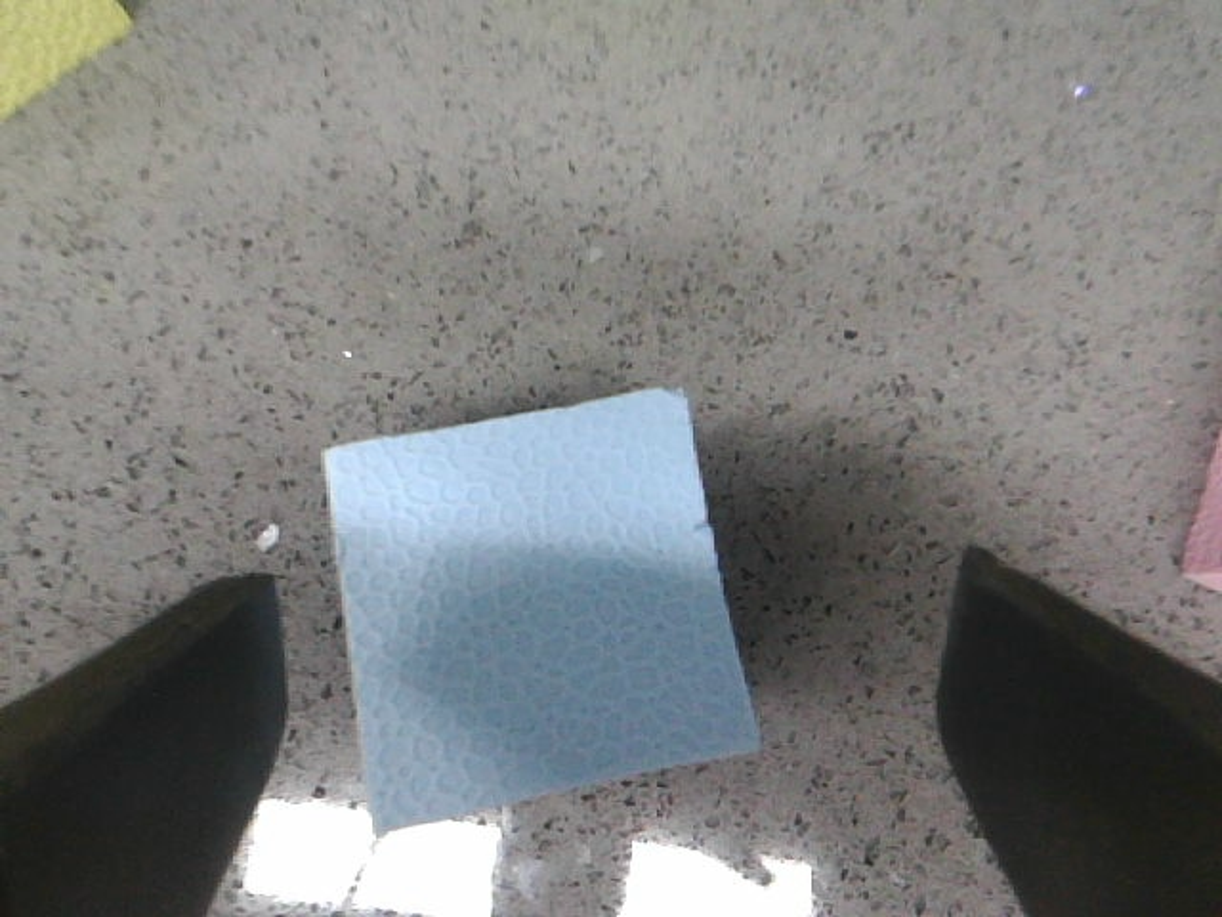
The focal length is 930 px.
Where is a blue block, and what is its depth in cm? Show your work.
Pixel: (541, 640)
Endpoints: (492, 420), (568, 787)
Size in the image = √((568 − 492)² + (787 − 420)²) = 375 px
Actual size ≈ 5.7 cm
Depth = focal length × actual size / size in the image = 930 × 5.7 / 375 = 14.1 cm
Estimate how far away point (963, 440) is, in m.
0.217
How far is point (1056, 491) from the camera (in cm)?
21.5
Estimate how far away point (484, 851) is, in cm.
19.5
